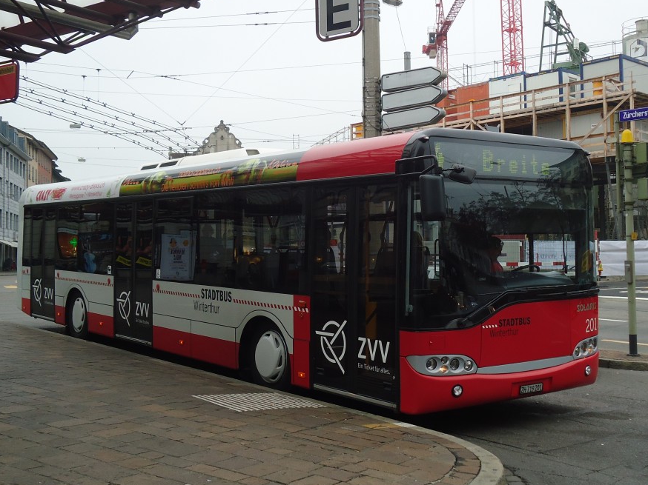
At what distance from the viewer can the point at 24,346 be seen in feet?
38.7

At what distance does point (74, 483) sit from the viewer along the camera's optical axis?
16.1 feet

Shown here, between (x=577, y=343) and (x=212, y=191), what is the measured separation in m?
4.93

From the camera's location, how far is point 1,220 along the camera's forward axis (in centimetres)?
7992

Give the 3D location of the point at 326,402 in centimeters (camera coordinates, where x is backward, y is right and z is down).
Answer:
(-817, 3, 173)

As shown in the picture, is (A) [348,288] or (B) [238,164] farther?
(B) [238,164]

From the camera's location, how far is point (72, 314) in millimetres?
13590

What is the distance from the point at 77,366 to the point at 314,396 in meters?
3.18

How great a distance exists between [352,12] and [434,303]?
389cm

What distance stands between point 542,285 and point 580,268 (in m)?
0.67

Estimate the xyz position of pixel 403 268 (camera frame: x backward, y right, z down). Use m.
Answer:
(-6.79, 0.72, 0.24)

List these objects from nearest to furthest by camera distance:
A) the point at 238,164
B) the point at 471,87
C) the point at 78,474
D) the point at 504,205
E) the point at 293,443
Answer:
the point at 78,474, the point at 293,443, the point at 504,205, the point at 238,164, the point at 471,87

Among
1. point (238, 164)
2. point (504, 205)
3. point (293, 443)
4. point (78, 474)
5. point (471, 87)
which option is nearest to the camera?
point (78, 474)

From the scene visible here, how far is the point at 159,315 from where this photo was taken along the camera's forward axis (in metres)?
10.8

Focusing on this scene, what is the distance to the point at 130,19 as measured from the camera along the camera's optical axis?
945 centimetres

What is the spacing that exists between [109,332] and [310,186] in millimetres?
5712

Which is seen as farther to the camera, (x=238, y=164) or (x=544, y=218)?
(x=238, y=164)

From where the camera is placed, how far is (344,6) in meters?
8.74

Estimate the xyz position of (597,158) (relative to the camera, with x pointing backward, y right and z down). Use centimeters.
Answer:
(-3542, 1320, -404)

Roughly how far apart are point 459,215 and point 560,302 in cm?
148

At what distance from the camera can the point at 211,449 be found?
579 centimetres

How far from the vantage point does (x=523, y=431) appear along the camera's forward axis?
285 inches
